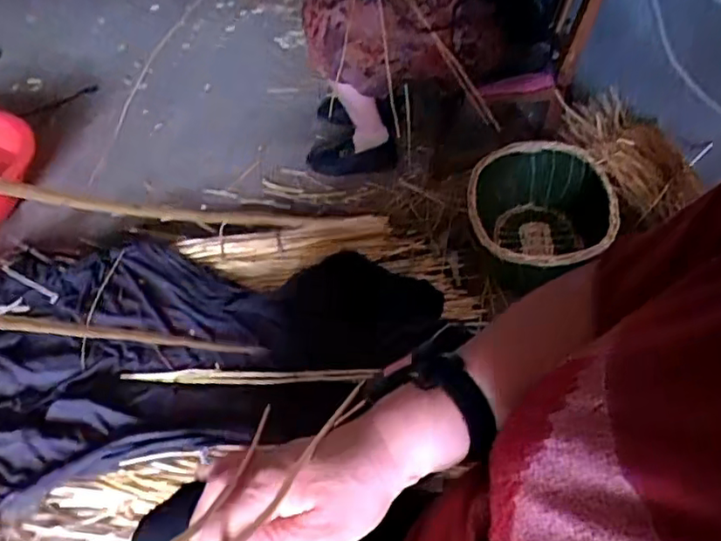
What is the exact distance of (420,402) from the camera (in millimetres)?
390

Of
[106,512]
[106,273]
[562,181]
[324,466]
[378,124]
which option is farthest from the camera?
[378,124]

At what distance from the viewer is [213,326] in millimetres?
1255

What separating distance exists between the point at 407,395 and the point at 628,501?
8.42 inches

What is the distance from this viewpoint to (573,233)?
5.157 ft

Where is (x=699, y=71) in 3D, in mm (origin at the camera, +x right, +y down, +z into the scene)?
(787, -463, 1395)

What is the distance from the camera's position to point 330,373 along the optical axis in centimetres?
116.3

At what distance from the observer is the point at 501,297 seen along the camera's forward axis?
4.638ft

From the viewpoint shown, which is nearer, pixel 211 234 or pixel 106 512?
pixel 106 512

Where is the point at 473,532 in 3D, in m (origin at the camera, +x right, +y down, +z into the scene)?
(0.067, 0.156, 0.357)

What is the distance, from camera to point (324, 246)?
1.47m

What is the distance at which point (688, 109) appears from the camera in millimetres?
1440

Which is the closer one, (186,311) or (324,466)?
(324,466)

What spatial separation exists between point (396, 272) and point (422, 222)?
0.27 m

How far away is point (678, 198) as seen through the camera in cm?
141.8

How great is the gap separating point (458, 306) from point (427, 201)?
1.467ft

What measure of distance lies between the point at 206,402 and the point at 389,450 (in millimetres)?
801

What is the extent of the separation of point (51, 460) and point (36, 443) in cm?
4.2

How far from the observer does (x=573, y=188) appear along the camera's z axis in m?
1.54

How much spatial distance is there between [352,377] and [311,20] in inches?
35.02

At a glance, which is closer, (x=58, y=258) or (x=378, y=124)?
(x=58, y=258)

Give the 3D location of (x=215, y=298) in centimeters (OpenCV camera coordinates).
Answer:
(-30.9, 6.0, 127.6)

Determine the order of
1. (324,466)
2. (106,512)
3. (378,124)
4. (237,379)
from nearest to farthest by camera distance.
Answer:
(324,466)
(106,512)
(237,379)
(378,124)
